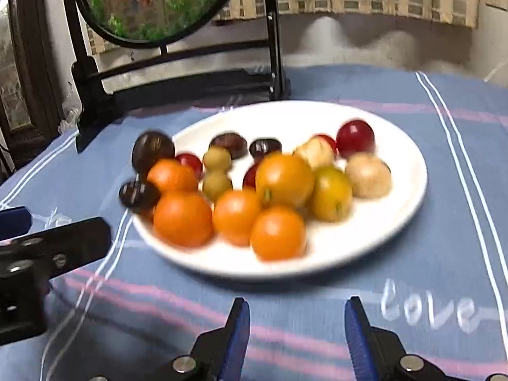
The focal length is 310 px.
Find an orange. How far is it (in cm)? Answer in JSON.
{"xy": [235, 212], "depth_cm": 19.8}
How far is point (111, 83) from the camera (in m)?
1.079
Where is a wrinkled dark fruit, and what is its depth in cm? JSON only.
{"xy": [153, 145], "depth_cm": 23.1}
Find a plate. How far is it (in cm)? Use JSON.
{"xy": [291, 120], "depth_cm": 33.4}
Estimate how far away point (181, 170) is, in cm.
22.9
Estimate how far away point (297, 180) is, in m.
0.187
